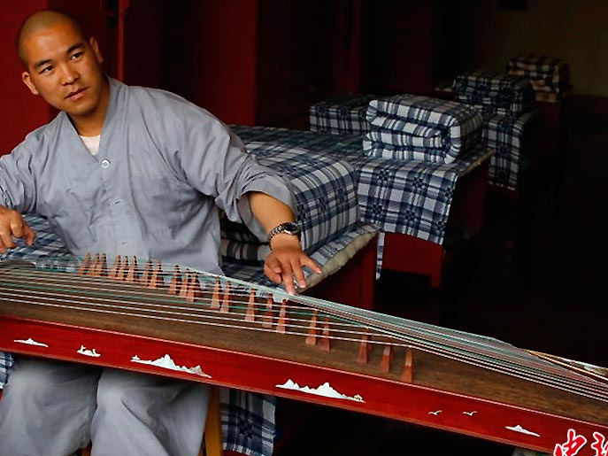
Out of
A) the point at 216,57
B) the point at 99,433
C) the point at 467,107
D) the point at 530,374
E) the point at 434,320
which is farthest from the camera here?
the point at 216,57

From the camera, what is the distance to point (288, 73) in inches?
258

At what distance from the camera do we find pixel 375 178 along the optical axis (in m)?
4.39

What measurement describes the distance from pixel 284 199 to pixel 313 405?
1.00 m

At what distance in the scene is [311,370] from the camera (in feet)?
5.19

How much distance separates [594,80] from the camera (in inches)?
505

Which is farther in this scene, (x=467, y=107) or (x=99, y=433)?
(x=467, y=107)

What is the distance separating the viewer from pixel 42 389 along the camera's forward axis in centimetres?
202

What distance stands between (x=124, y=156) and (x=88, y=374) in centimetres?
50

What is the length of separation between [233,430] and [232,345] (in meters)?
0.97

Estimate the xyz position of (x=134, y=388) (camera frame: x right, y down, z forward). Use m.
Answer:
(-0.33, 0.31, 1.99)

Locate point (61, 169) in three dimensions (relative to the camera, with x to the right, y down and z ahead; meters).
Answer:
(-0.55, -0.13, 2.33)

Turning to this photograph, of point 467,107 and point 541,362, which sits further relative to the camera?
point 467,107

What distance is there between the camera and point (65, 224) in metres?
2.38

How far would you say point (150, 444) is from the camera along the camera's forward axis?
198 centimetres

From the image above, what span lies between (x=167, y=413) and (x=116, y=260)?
1.11ft

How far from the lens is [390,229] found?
175 inches

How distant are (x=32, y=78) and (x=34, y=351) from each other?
0.78 metres

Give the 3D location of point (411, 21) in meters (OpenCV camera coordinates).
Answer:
(0.99, -1.91, 9.64)

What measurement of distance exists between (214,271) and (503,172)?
398 centimetres

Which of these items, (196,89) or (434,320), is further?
(196,89)

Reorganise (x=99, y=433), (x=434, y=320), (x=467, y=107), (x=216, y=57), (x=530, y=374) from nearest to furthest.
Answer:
(x=530, y=374)
(x=99, y=433)
(x=434, y=320)
(x=467, y=107)
(x=216, y=57)

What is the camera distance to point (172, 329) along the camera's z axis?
1717mm
